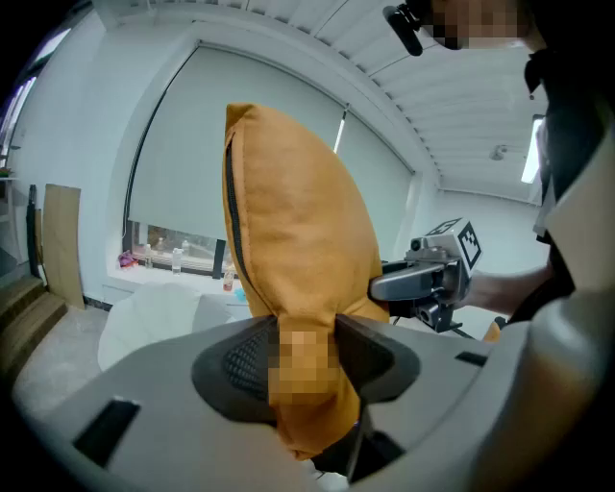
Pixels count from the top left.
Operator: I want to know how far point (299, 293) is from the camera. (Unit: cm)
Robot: About 10.2 centimeters from the camera.
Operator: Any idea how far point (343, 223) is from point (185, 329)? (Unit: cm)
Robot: Looks like 120.3 centimeters.
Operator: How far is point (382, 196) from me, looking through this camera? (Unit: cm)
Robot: It's 193.0 centimeters away.
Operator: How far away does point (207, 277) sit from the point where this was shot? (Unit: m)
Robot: It's about 1.200 meters away.
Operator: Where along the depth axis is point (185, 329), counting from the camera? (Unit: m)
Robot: Depth: 0.725 meters.
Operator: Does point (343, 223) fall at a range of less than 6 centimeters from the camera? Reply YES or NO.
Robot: NO
